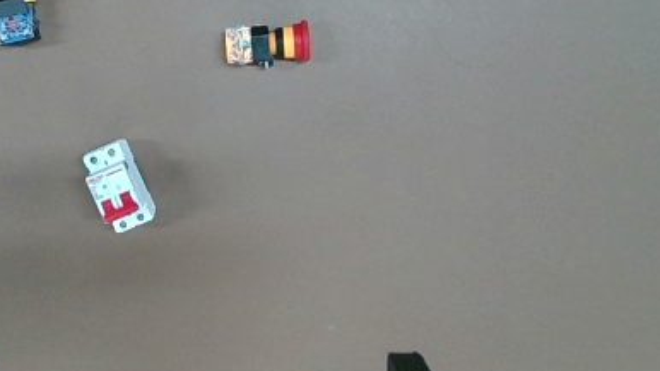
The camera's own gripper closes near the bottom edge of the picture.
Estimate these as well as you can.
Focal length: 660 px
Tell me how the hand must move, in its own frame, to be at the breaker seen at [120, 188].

Left by 86 millimetres, down by 43 millimetres, forward by 410 millimetres.

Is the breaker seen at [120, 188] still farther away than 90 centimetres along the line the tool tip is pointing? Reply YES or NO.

NO.

